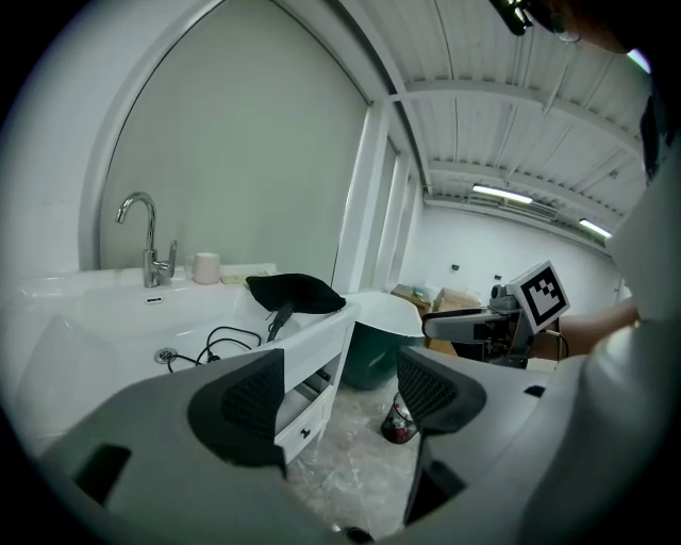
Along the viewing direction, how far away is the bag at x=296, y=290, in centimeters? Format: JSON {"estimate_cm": 46.6}
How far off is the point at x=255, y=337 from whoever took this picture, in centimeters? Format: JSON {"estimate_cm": 44.5}
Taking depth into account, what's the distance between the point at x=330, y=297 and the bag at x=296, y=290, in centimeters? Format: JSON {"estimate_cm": 10.4}
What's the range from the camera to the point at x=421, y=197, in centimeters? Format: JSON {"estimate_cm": 347.9}
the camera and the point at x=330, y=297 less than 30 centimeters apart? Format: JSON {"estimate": false}
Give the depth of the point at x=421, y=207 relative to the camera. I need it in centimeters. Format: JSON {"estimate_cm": 375.5}
